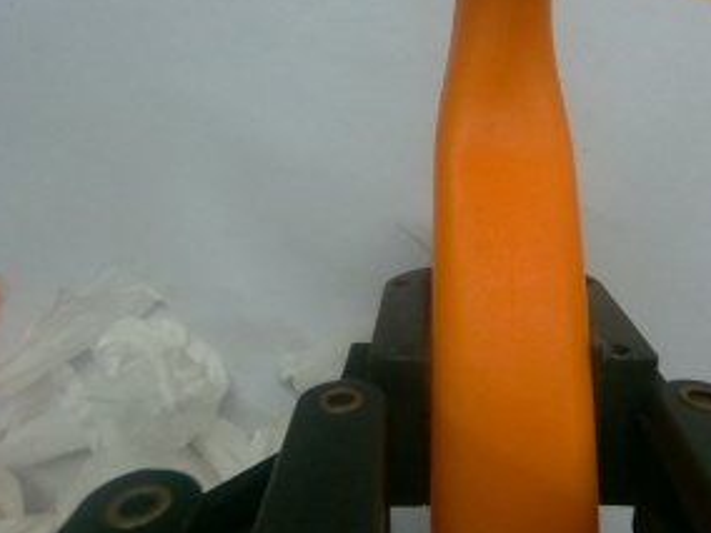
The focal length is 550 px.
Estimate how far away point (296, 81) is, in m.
0.22
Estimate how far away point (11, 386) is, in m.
0.16
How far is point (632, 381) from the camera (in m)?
0.08
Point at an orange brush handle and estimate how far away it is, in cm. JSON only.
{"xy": [516, 496], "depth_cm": 7.2}
